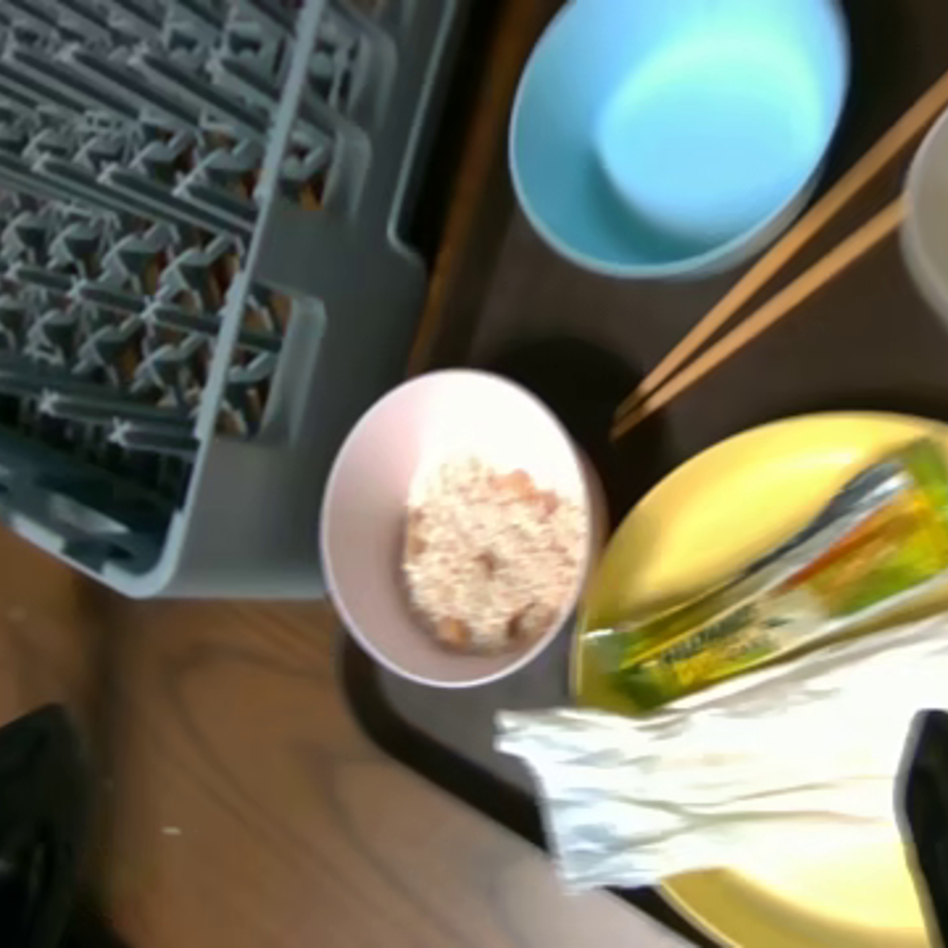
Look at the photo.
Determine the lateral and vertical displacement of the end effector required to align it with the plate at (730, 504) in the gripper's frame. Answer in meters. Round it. The sideways and vertical offset from the gripper's axis to the plate at (730, 504) is 0.09 m to the right and 0.07 m down.
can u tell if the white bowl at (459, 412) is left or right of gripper I'd say left.
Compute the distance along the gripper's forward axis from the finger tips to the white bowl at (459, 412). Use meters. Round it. Approximately 0.26 m.
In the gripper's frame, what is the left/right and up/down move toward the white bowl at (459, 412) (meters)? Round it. It's 0.01 m to the left and 0.05 m down in the gripper's frame.
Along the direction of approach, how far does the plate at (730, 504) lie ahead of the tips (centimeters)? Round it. 21 cm.
